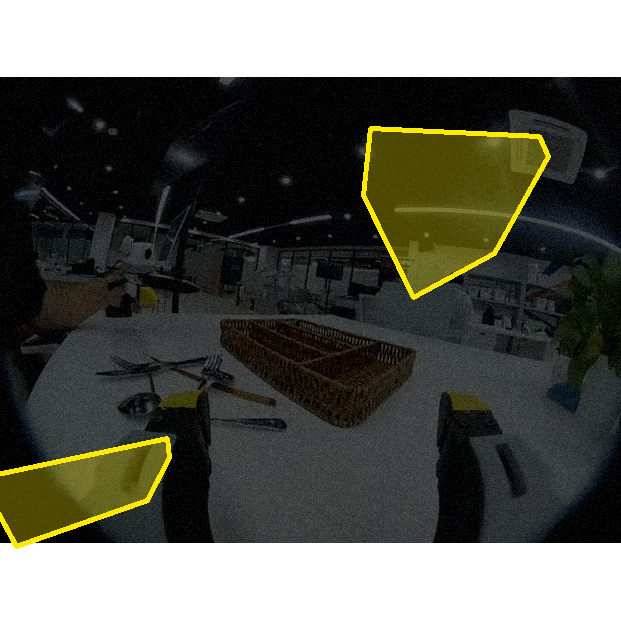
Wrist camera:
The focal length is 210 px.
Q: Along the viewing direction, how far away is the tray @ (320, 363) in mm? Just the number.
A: 289
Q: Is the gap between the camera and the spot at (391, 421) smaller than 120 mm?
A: Nope
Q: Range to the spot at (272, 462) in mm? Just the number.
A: 136
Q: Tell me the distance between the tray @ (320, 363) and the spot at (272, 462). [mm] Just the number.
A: 167
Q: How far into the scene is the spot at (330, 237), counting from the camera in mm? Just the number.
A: 5522
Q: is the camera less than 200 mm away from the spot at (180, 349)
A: Nope
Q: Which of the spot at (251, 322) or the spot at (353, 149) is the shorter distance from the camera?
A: spot at (251, 322)
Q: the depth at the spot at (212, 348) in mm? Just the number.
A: 378
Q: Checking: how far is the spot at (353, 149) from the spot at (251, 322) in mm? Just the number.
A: 2926
